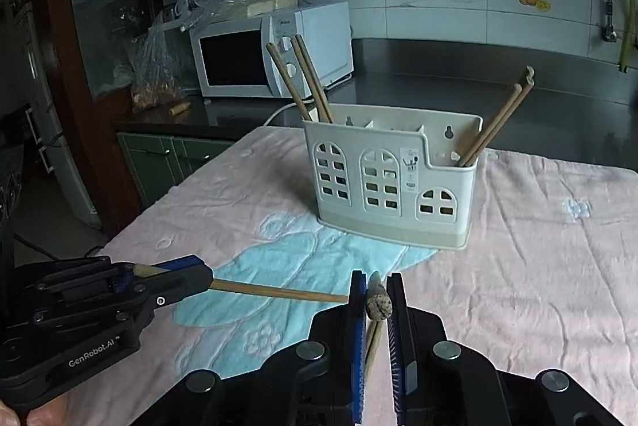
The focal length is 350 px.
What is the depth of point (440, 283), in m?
0.36
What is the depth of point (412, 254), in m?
0.41
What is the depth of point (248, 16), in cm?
87.6
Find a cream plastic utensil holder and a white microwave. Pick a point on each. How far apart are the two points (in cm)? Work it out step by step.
Cream plastic utensil holder: pixel (387, 178), depth ≈ 38.0 cm
White microwave: pixel (234, 64), depth ≈ 95.7 cm
Difference in the image plane ≈ 57.1 cm
Depth difference = 95.7 - 38.0 = 57.7 cm
Distance = √(difference in the image plane² + depth difference²) = √(57.1² + 57.7²) = 81.2 cm
